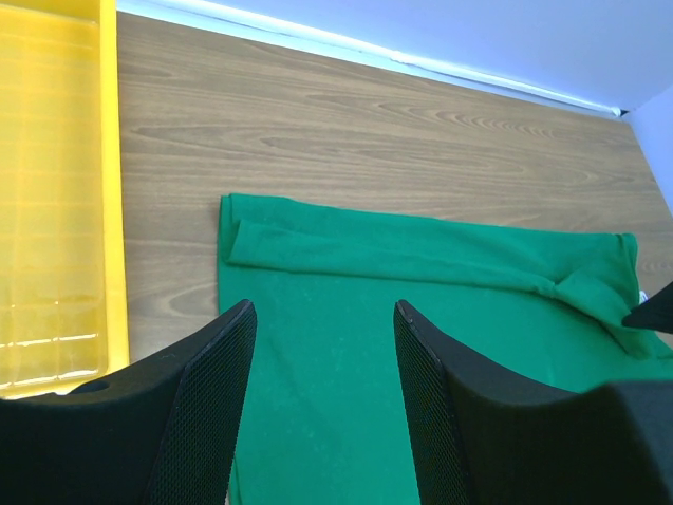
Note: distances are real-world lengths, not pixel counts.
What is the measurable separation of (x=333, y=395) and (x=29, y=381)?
0.227m

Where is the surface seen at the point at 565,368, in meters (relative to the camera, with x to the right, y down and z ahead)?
(0.279, 0.141, 0.494)

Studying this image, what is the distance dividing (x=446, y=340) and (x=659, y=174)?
2.994ft

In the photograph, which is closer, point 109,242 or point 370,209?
point 109,242

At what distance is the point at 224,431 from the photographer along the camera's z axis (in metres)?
0.110

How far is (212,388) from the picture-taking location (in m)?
0.101

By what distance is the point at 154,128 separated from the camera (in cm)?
39.2

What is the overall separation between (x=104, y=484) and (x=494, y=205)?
0.563 metres

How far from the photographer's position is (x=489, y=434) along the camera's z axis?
55 millimetres

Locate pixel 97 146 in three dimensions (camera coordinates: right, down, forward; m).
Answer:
(-0.208, -0.092, 0.360)

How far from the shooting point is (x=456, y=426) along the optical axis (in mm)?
70

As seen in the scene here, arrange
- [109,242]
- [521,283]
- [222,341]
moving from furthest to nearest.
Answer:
[521,283], [109,242], [222,341]

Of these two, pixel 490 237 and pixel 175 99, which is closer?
pixel 175 99

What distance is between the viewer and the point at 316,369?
367mm

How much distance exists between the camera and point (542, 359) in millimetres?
483

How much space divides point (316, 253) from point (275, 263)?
0.144ft

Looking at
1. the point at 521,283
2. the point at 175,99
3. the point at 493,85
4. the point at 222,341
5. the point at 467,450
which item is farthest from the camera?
the point at 493,85

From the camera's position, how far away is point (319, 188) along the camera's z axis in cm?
44.5

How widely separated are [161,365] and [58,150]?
1.118ft

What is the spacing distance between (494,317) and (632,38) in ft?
1.754

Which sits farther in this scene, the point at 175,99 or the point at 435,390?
the point at 175,99

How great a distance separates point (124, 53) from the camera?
408mm

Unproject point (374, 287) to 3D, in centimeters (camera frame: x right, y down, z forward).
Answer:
(3.9, 3.7, 42.7)
